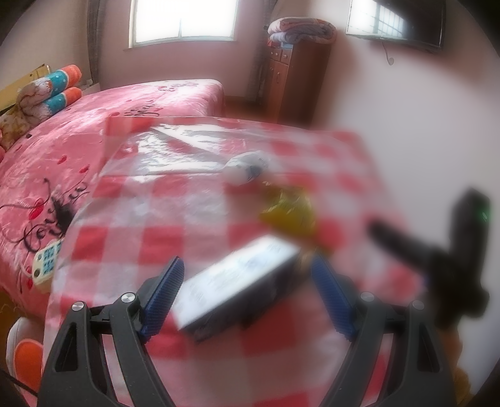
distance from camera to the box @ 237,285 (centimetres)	15.3
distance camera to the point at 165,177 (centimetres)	30.3
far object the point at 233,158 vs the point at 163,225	point at 233,158
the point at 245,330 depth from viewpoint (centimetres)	16.8
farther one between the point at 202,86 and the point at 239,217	point at 202,86
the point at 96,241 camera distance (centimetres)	20.3
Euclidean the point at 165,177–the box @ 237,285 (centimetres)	22.8
